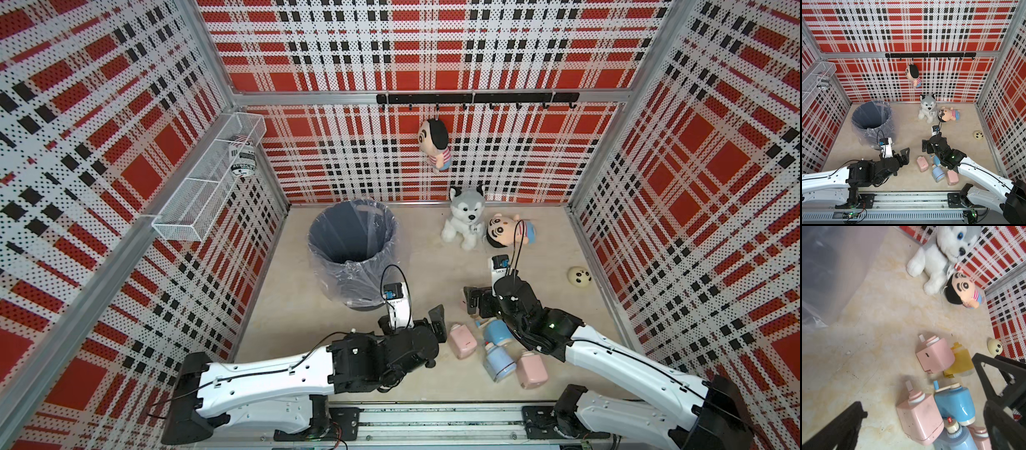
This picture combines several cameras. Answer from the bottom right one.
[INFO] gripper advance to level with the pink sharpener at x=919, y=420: 7 cm
